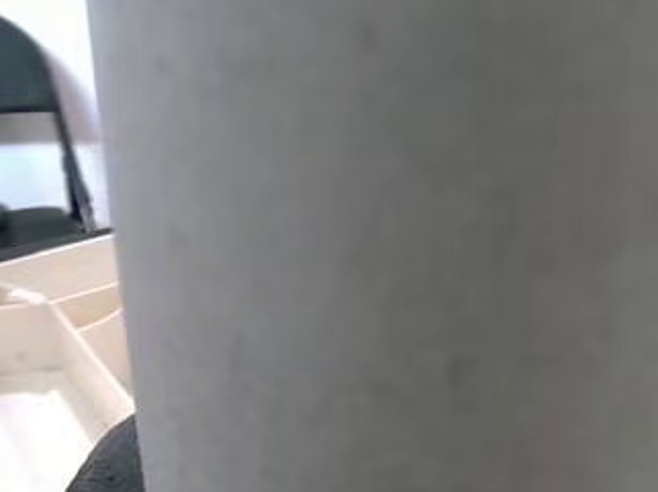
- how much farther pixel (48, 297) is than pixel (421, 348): 34.6 centimeters
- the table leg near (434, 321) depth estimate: 5.1 centimeters
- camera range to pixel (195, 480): 5.2 centimeters
